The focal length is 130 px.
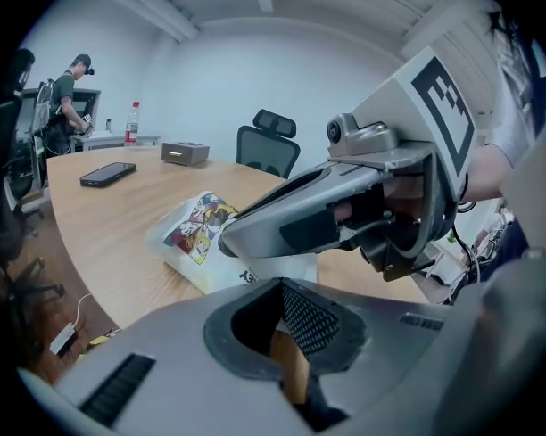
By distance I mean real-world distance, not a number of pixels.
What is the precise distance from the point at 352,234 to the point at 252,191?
12.84 inches

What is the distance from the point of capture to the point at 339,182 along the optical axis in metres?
0.074

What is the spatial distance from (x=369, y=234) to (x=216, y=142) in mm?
1830

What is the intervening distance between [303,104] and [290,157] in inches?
29.11

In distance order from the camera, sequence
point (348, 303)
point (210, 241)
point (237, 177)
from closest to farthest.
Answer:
point (348, 303) < point (210, 241) < point (237, 177)

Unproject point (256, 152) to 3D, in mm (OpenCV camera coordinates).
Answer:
(-133, -521, 992)

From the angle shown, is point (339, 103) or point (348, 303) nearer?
point (348, 303)

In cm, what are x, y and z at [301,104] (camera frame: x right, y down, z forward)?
(30.6, -122.9, 117.2)

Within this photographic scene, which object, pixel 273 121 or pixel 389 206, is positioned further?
pixel 273 121

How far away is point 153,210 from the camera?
16.2 cm

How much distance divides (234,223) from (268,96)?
1718 millimetres

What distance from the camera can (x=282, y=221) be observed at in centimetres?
8.7

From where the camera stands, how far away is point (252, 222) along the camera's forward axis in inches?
3.77

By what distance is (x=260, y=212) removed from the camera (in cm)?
10.0

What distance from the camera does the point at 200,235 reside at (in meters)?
0.113

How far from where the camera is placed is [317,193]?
79 millimetres

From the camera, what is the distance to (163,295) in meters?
0.081

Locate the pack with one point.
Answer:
(196, 230)
